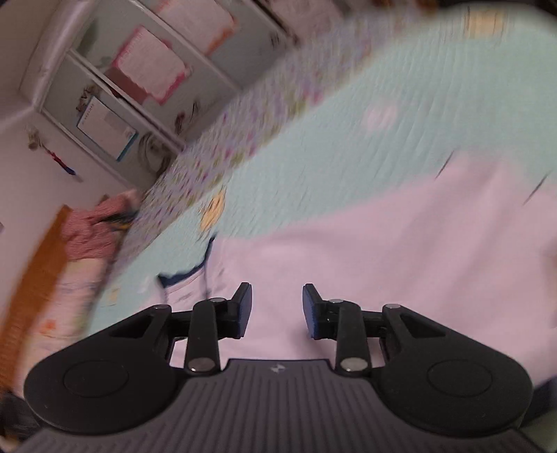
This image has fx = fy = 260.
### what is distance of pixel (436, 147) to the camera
The estimated depth of pixel (436, 147) from the camera is 0.22 meters.

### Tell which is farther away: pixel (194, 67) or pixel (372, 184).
Between pixel (194, 67) and pixel (372, 184), the greater distance from the camera belongs to pixel (194, 67).

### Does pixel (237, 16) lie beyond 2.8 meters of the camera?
No.

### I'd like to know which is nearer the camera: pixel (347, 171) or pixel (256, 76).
Of pixel (347, 171) and pixel (256, 76), the shallower in depth is pixel (347, 171).

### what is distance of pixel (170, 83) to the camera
The photo places pixel (170, 83) at a depth of 1.74 meters.

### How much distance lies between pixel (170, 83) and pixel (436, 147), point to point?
In the real scene, pixel (170, 83) and pixel (436, 147) are separated by 2.18 meters, point to point.

